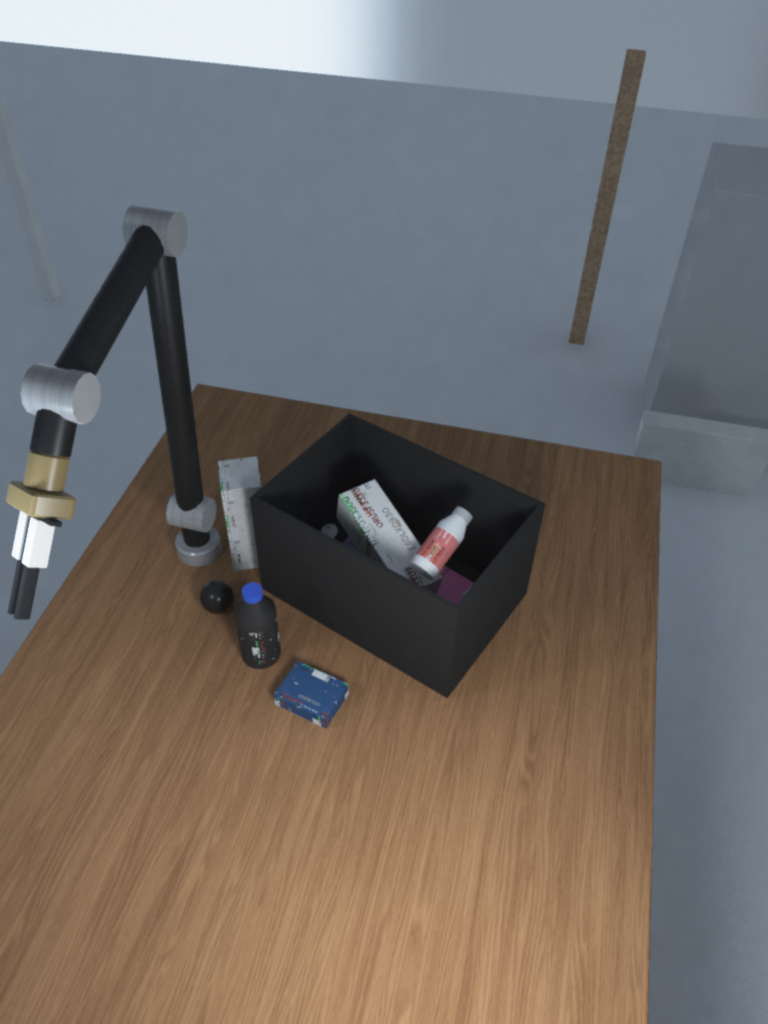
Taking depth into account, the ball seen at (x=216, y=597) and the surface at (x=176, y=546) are 0.5 feet apart.
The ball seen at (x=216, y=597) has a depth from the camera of 4.6 feet.
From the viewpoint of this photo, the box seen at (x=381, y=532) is 4.4 feet away.
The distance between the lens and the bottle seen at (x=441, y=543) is 4.2 feet.
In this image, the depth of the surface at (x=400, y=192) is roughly 13.5 feet.
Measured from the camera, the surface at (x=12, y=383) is 9.8 feet away.
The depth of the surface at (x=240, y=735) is 4.2 feet.
